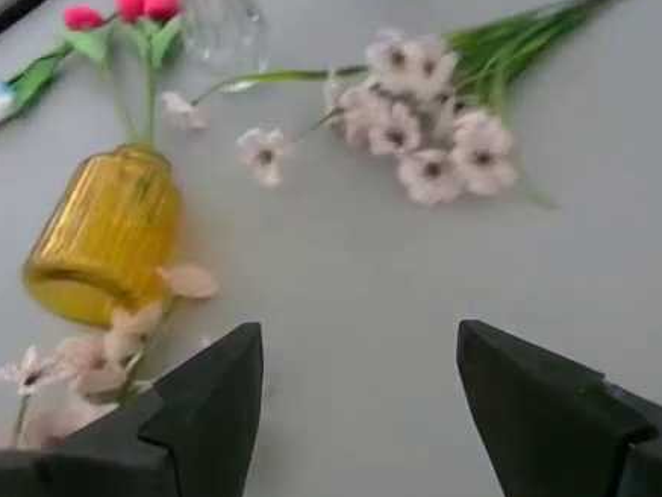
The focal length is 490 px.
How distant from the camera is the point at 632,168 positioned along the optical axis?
0.839 feet

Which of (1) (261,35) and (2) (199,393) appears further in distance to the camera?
(1) (261,35)

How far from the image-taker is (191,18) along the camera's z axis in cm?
34.4

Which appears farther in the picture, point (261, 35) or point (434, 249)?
point (261, 35)

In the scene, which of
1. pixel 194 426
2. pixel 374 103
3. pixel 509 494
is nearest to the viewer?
pixel 194 426

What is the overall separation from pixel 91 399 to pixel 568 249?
227 mm

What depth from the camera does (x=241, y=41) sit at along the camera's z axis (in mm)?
349

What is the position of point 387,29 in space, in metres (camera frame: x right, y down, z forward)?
(0.042, -0.167, 0.380)

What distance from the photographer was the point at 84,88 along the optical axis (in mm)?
424

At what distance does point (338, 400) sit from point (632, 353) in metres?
0.120

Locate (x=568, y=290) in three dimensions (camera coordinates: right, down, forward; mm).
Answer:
(105, 19, 221)

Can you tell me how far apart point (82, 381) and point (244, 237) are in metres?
0.111

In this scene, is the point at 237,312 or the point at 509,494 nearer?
the point at 509,494

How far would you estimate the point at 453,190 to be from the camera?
0.864 feet

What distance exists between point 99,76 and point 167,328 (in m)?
0.295

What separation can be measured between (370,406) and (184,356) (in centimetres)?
9.5

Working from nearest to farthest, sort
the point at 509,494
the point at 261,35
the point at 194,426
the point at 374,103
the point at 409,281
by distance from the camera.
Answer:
the point at 194,426 < the point at 509,494 < the point at 409,281 < the point at 374,103 < the point at 261,35

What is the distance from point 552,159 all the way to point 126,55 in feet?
1.239

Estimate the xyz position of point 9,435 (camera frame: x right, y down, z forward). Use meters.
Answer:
(-0.154, 0.090, 0.224)

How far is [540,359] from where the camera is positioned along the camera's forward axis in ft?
0.274

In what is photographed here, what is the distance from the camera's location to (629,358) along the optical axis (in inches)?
7.75

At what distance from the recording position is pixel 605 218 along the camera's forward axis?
0.787 ft

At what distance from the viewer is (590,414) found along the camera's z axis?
64 millimetres
